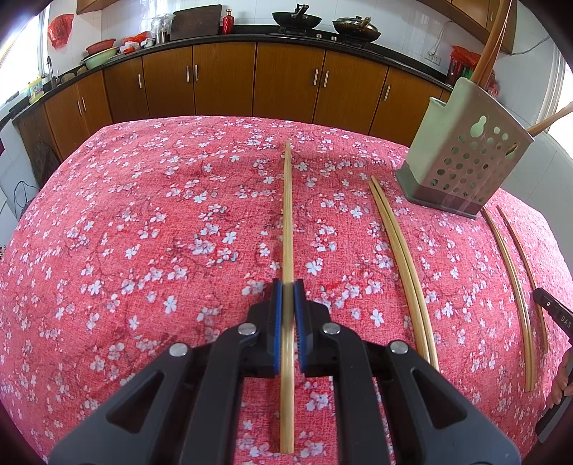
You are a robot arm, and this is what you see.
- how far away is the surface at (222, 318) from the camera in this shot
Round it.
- 11 centimeters
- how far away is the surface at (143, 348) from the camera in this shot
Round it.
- 9 centimeters
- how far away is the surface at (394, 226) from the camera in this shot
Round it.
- 17 centimeters
